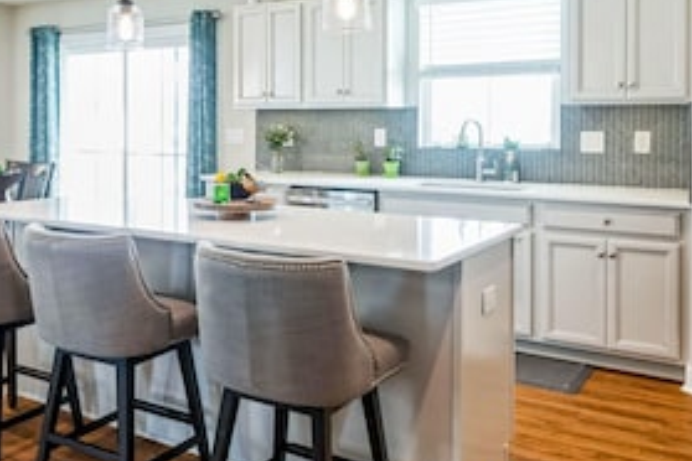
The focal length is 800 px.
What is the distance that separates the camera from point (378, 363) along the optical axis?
2454mm

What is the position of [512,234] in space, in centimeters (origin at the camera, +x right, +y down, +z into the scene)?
(57, 0, 296)

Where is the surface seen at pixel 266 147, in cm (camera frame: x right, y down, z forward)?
(-62, -65, 611)

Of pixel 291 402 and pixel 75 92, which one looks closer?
pixel 291 402

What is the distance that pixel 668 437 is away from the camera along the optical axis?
3678 mm

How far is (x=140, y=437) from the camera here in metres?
3.36

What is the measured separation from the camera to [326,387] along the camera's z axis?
227 centimetres

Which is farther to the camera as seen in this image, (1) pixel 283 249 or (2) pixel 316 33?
(2) pixel 316 33

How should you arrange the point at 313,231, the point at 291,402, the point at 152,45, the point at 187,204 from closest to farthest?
the point at 291,402
the point at 313,231
the point at 187,204
the point at 152,45

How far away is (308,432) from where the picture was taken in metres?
2.95

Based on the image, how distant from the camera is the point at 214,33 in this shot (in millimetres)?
6171

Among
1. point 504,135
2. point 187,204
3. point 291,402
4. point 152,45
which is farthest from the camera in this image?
point 152,45

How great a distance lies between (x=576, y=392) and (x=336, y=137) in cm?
249

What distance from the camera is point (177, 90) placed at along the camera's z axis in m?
6.59

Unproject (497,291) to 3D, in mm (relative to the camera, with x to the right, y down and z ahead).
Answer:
(516, 198, 2958)

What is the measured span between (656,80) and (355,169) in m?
2.04

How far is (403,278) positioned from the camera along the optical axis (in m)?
2.68

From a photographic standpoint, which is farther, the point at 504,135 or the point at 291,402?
the point at 504,135

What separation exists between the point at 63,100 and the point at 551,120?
4.40 metres

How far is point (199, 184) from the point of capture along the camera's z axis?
632cm

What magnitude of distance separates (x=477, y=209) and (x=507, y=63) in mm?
1093

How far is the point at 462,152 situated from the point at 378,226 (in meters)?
2.48

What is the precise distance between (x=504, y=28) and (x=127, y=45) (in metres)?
2.72
